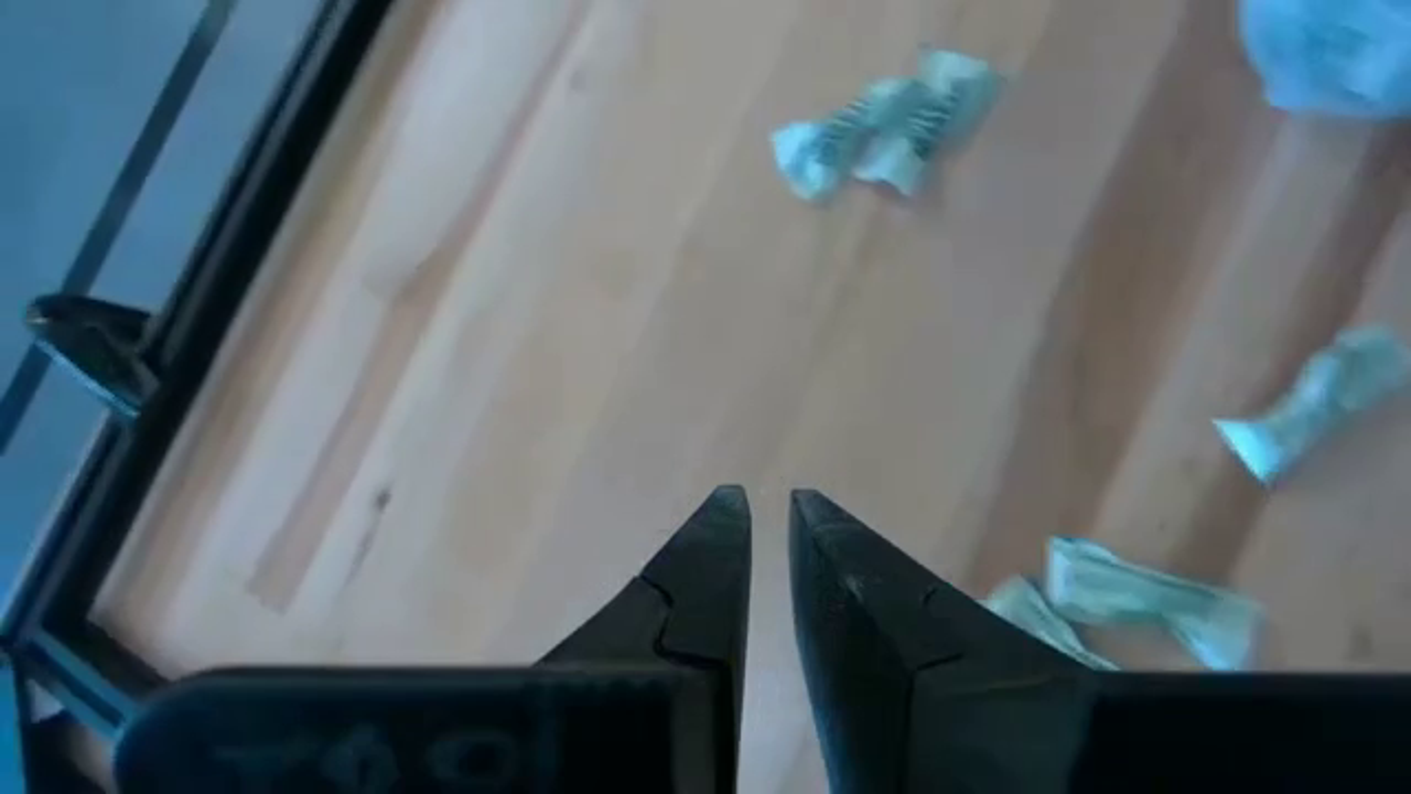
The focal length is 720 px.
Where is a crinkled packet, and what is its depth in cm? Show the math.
Location: (1354, 371)
Opposite edges: (1300, 372), (1339, 426)
Size in the image = √((1339 − 1300)² + (426 − 372)²) = 67 px
Physical size ≈ 2.0 cm
Distance = focal length × physical size ÷ size in the image = 720 × 2.0 ÷ 67 = 21.5 cm
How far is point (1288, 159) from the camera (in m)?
0.242
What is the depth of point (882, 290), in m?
0.266
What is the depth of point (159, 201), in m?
1.535
